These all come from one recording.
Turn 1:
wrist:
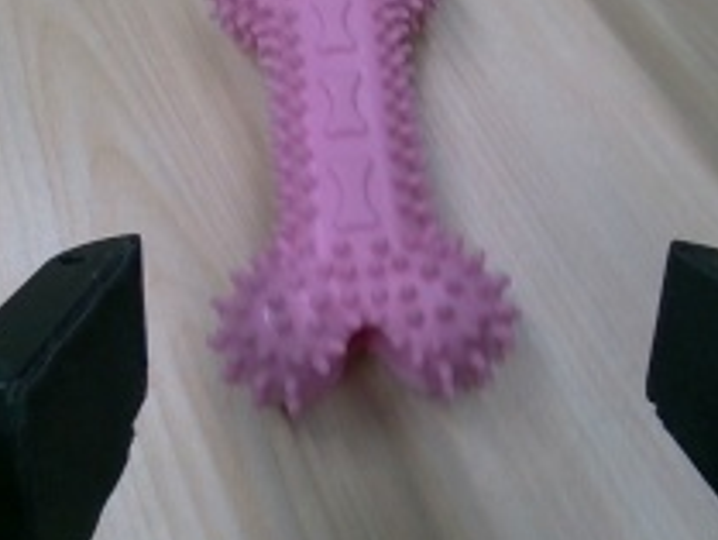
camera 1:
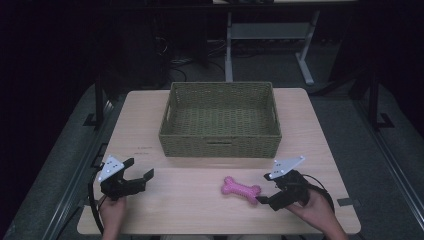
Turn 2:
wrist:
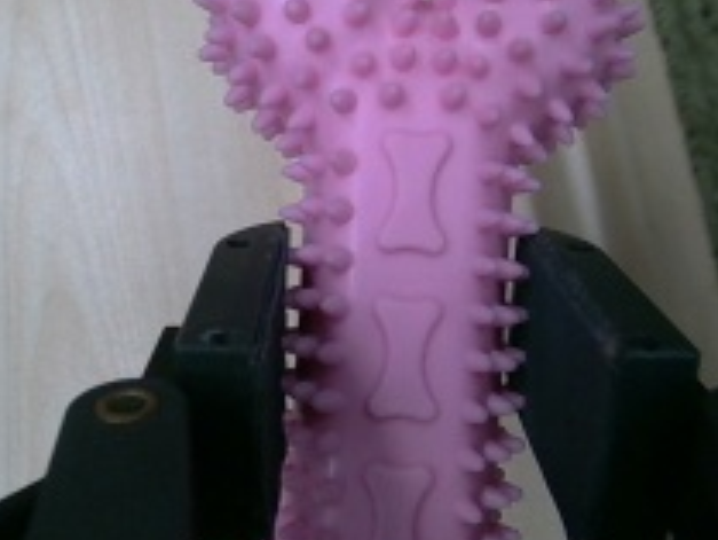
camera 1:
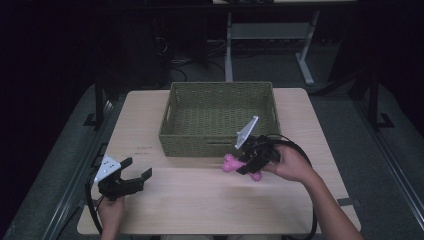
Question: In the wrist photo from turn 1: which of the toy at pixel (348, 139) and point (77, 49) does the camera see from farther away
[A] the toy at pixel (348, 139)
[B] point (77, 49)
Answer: [B]

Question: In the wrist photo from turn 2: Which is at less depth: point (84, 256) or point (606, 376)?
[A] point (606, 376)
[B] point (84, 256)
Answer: [A]

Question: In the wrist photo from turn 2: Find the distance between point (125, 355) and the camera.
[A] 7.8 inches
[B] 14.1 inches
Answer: [A]

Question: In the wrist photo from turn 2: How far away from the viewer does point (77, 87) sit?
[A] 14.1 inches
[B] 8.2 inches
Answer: [B]

